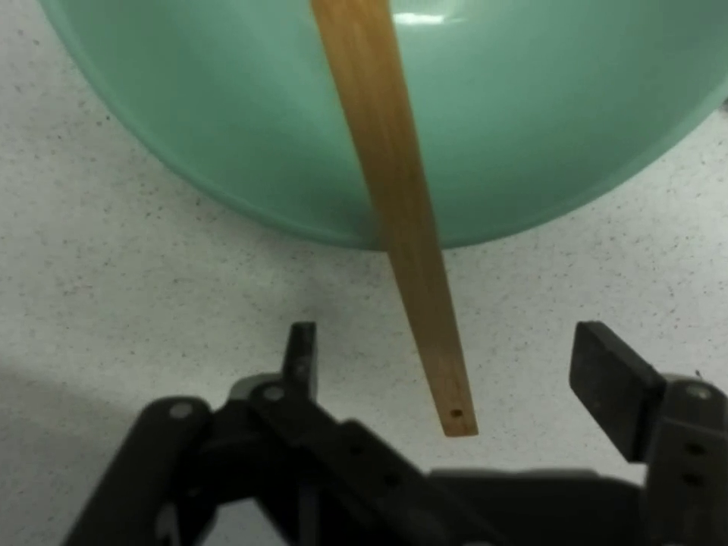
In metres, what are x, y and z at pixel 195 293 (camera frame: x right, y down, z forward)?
(-0.086, 0.010, 0.279)

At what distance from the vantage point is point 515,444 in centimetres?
36.6

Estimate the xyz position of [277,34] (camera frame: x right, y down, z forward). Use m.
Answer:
(-0.029, -0.081, 0.188)

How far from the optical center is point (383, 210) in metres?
0.139

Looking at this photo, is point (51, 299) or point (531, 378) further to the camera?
point (531, 378)

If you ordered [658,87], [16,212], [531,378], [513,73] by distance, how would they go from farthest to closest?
[531,378] > [16,212] > [513,73] > [658,87]

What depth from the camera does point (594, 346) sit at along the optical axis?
5.90 inches

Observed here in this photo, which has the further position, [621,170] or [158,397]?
[158,397]

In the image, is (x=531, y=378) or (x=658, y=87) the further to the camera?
(x=531, y=378)

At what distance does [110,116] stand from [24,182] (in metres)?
0.054

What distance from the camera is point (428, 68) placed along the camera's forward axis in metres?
0.193

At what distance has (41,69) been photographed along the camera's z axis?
209 mm

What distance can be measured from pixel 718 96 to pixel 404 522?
125 mm

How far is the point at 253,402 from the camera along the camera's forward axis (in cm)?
11.5

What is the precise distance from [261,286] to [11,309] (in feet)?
0.435

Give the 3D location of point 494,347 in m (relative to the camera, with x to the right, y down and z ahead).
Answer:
(0.072, 0.041, 0.310)

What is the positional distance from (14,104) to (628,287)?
0.291m

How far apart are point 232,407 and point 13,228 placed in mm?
194

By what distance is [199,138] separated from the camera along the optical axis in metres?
0.148

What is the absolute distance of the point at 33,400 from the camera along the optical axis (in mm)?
325

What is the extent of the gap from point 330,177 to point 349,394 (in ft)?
0.635

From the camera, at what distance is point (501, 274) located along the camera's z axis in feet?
0.911

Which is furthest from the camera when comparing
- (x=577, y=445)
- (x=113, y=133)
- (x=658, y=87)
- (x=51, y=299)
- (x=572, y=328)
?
(x=577, y=445)
